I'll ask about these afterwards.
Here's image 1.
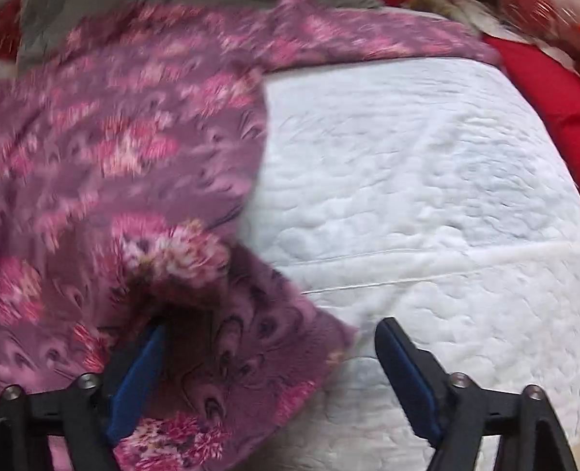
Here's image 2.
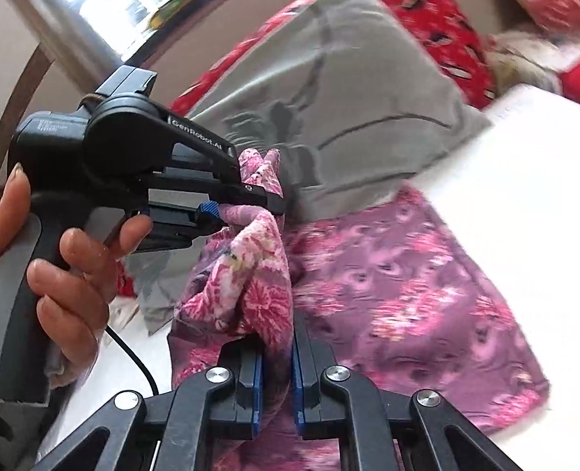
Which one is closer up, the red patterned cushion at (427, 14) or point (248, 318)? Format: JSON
{"estimate": "point (248, 318)"}

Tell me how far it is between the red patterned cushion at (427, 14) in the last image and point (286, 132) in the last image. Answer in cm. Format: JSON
{"estimate_cm": 34.7}

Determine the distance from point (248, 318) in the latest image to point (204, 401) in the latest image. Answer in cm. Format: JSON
{"estimate_cm": 3.3}

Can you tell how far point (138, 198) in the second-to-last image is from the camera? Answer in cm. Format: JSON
{"estimate_cm": 15.2}

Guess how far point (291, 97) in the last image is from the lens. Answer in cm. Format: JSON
{"estimate_cm": 36.5}

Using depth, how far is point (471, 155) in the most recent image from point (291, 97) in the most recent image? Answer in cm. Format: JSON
{"estimate_cm": 24.4}

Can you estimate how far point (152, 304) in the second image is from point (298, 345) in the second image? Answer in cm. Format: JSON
{"estimate_cm": 45.9}

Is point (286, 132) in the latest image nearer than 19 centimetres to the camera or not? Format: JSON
{"estimate": false}

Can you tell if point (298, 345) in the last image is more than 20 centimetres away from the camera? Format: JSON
{"estimate": false}

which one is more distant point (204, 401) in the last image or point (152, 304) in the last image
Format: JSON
{"estimate": "point (152, 304) in the last image"}

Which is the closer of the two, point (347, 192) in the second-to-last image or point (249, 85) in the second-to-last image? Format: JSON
{"estimate": "point (347, 192) in the second-to-last image"}

